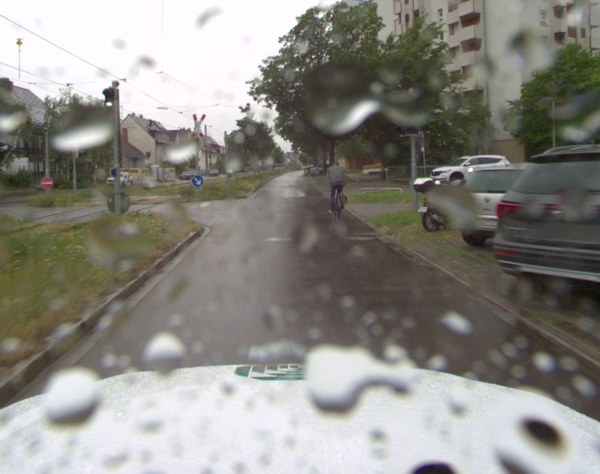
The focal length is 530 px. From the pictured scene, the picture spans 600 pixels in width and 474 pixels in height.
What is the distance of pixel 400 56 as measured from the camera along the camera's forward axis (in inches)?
1584

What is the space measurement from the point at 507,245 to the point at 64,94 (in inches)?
2197

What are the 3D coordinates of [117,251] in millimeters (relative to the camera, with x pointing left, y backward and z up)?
(3020, -8712, -216)

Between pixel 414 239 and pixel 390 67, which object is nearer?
pixel 414 239

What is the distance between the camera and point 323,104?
4728cm

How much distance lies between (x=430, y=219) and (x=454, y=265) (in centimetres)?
387

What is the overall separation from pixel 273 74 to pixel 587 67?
93.8 feet

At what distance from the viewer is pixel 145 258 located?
8383 mm

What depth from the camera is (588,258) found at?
5207 millimetres

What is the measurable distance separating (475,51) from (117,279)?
54377 millimetres

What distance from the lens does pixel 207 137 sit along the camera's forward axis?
25685mm

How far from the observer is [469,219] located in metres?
9.18

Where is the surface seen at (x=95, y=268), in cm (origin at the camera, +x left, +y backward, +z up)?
(266, -688, -39)

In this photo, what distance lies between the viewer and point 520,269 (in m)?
5.68

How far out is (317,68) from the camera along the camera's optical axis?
131 ft

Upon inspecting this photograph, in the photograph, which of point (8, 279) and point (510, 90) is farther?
point (510, 90)

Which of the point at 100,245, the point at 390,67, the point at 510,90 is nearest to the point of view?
the point at 100,245

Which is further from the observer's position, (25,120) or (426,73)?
(426,73)

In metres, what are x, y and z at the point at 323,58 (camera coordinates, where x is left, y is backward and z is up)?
(-1.99, -44.52, 15.23)

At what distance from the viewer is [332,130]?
4100cm

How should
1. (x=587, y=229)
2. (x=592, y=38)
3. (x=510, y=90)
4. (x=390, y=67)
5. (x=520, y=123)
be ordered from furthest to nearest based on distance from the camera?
(x=592, y=38) → (x=510, y=90) → (x=520, y=123) → (x=390, y=67) → (x=587, y=229)

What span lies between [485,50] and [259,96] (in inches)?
989

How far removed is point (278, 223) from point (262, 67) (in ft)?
114
